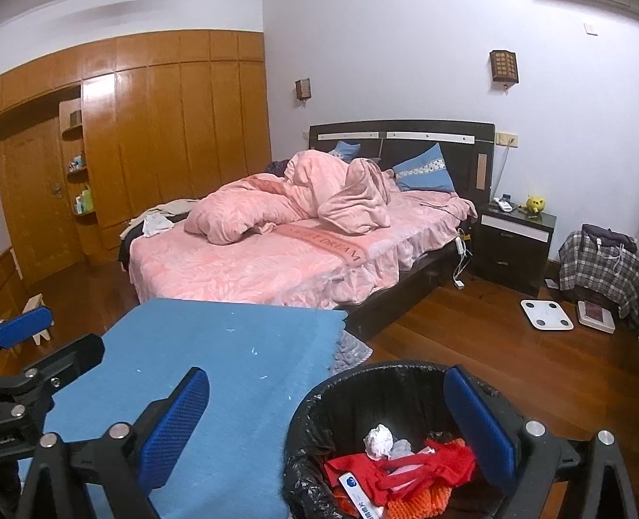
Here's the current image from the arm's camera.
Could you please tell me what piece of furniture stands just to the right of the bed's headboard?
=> A dark nightstand
Please verify whether the lens is less than 600 mm from the point at <242, 391>. Answer yes or no.
=> yes
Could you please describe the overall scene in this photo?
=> This is a bedroom with a wooden floor, a dark-framed bed with rumpled pink bedding, and a curved wood-paneled wall on the left. In the foreground, two black gripper arms with blue pads are visible near a blue surface and a lined bin holding some rubbish.
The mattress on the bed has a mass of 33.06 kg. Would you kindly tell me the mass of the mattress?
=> The mattress has a mass of 33.06 kg.
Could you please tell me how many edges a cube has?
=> A cube has twelve edges.
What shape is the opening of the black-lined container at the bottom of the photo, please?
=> Round
